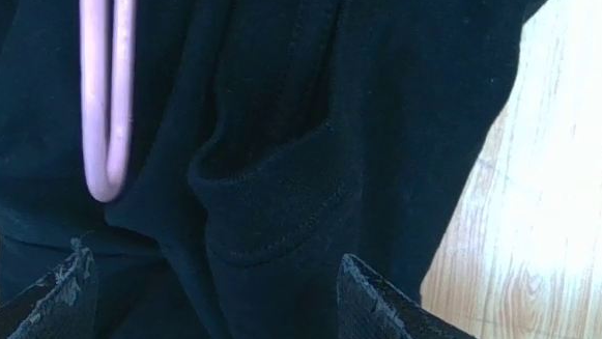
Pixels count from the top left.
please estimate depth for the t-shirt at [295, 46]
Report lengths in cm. 16.9
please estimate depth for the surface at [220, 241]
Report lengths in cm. 15.4
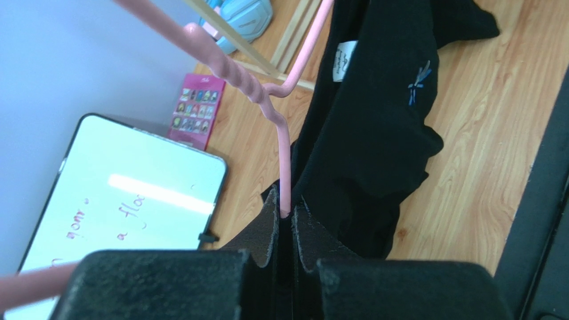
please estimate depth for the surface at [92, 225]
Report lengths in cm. 54.6
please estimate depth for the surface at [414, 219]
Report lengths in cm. 41.2
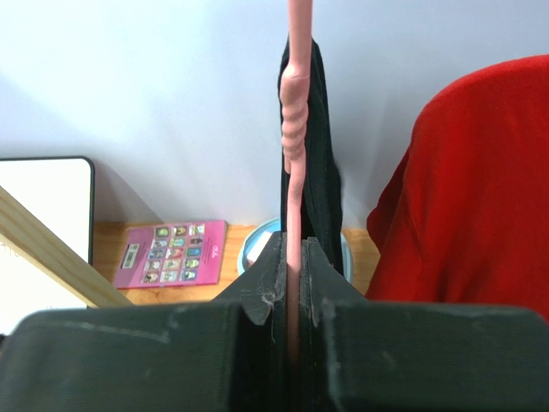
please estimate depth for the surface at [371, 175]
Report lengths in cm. 56.8
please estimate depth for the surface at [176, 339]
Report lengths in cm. 3.3
